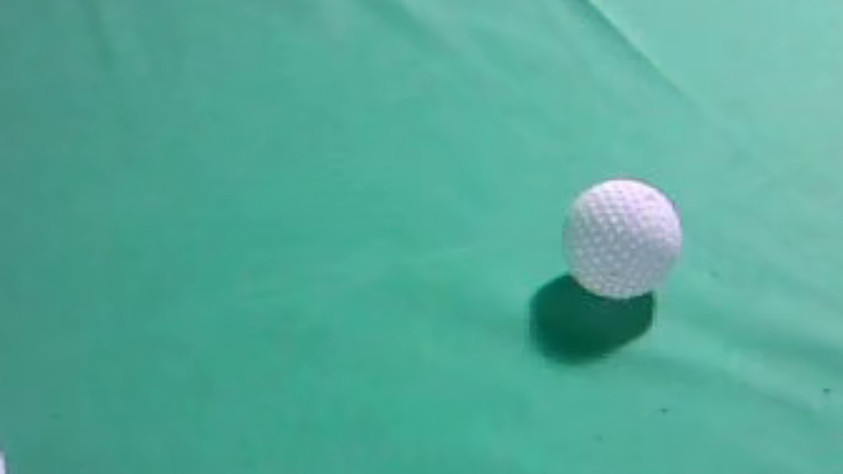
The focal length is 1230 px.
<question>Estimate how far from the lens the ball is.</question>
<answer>40 centimeters</answer>
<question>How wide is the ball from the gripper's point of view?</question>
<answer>4 centimeters</answer>
